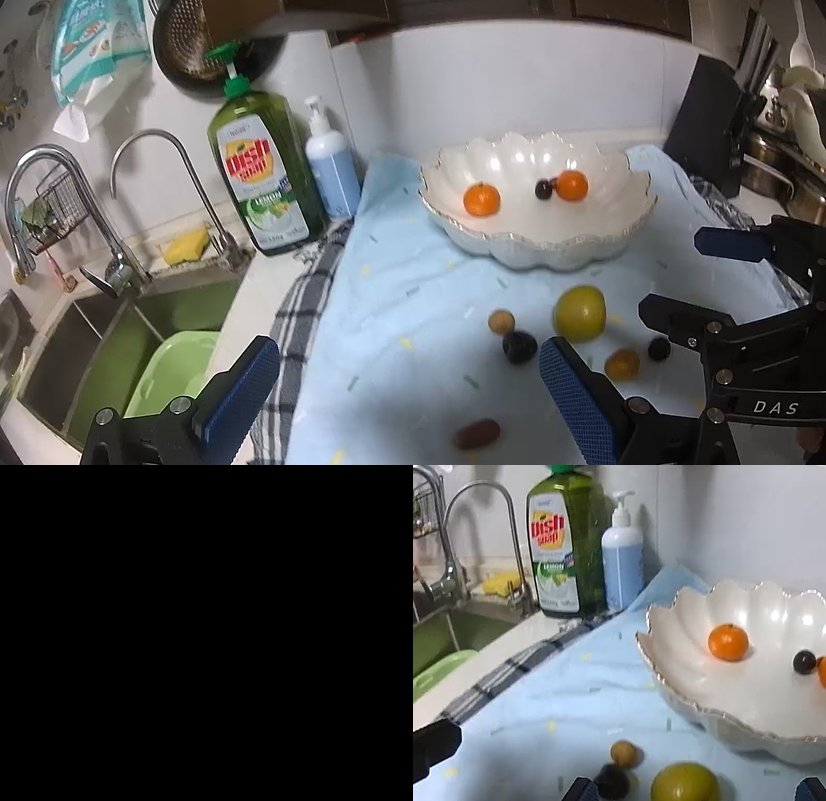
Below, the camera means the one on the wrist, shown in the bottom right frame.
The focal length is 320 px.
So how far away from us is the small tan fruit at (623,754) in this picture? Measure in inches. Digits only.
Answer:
9.6
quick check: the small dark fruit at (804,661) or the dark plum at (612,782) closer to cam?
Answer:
dark plum
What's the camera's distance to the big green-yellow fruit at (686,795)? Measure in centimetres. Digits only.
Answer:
17.9
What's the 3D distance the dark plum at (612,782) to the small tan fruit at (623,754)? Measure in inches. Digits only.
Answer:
1.2
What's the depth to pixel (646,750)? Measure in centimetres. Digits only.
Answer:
26.3
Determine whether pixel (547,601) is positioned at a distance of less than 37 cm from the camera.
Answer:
No.
